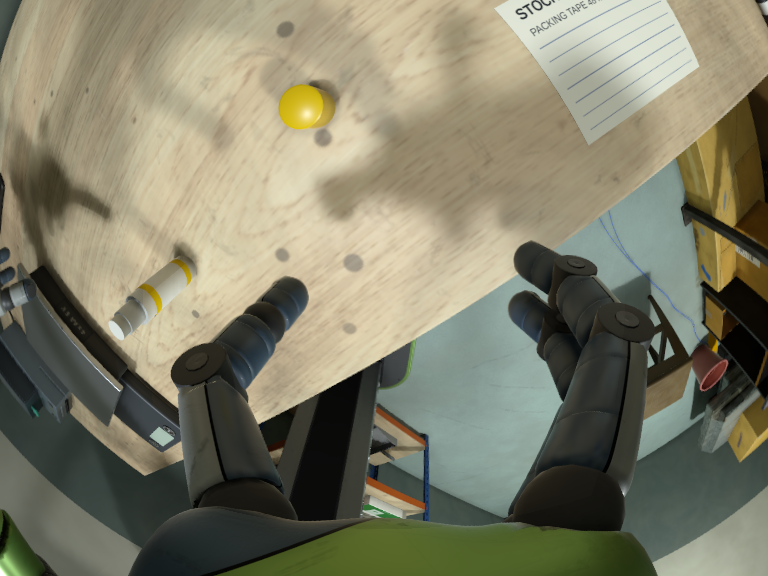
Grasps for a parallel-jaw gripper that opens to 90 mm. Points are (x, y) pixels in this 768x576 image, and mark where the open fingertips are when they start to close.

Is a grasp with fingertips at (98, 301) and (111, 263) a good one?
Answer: No

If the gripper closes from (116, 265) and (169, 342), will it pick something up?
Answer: Yes

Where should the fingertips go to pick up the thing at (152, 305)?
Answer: [[124, 279], [162, 329]]

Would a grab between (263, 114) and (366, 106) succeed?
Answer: Yes

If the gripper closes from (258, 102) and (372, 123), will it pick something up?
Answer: Yes

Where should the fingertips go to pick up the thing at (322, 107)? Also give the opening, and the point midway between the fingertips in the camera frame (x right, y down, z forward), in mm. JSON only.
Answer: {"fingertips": [[306, 145], [321, 70]], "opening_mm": 47, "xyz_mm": [-41, -105, 155]}

